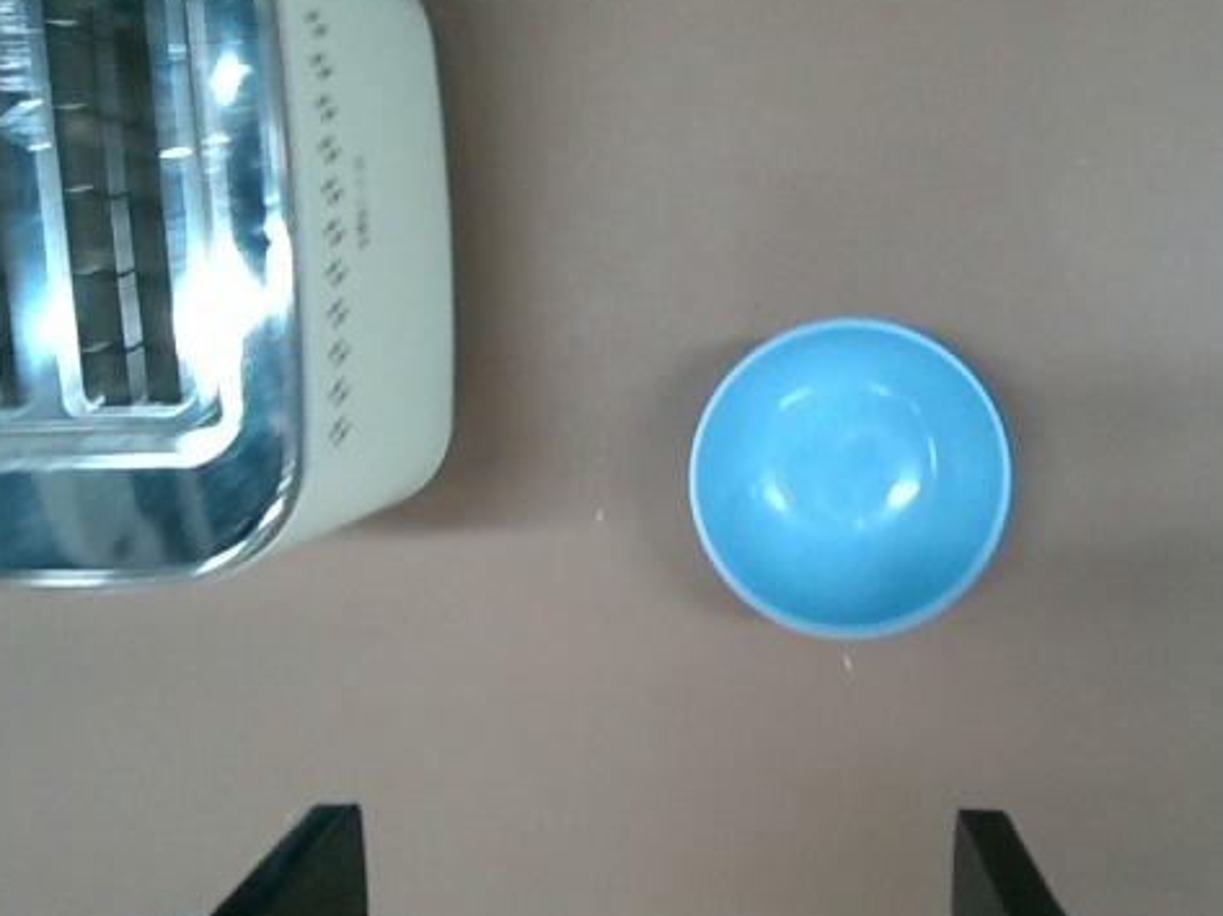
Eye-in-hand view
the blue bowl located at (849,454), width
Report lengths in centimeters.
13.8
